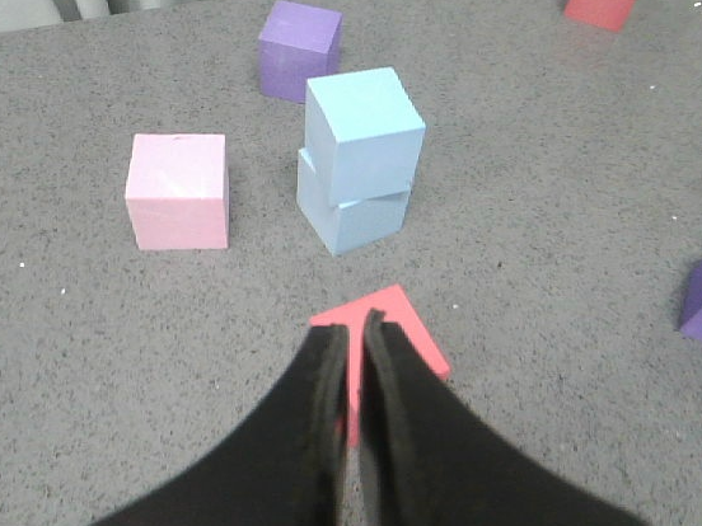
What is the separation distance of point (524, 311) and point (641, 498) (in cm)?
13.3

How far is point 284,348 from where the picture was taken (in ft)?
1.367

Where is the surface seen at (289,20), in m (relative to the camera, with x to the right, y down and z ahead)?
(-0.053, -0.207, 0.522)

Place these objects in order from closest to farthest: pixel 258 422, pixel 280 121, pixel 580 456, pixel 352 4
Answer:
pixel 258 422 < pixel 580 456 < pixel 280 121 < pixel 352 4

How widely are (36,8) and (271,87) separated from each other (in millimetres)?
236

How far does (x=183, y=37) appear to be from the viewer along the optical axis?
0.589 m

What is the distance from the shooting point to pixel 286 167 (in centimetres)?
50.7

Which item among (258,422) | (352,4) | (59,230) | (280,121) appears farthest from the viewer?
(352,4)

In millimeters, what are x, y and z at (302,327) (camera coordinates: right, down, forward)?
(-33, 43, 427)

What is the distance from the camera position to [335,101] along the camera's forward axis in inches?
14.99

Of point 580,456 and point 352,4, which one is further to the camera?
point 352,4

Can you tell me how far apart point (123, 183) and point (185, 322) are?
0.440 ft

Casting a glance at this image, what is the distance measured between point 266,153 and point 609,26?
0.410 m

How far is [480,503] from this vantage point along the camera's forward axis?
6.3 centimetres

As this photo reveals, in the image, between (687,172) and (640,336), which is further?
(687,172)

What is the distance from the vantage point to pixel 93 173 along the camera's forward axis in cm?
48.5

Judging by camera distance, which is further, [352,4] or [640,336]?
[352,4]

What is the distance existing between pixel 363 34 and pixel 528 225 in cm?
26.9

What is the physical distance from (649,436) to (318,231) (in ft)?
0.851

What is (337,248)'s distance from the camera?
454 mm

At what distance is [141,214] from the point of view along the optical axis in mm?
415

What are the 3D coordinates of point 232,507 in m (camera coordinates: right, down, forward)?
(-0.011, 0.023, 0.062)

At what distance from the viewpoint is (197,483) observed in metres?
0.068
